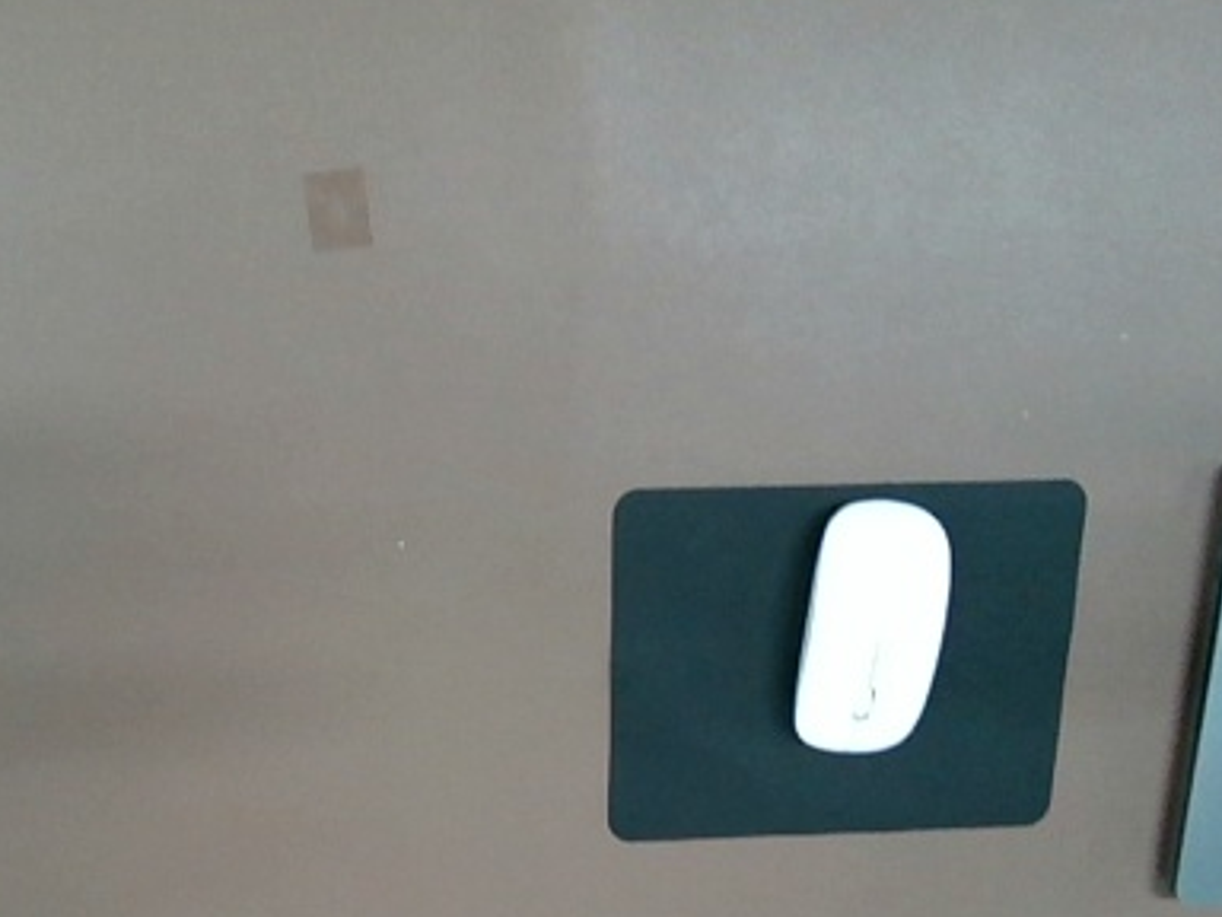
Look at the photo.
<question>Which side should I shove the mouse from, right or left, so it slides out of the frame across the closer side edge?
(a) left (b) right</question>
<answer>a</answer>
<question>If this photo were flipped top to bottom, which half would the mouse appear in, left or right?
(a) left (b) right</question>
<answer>b</answer>
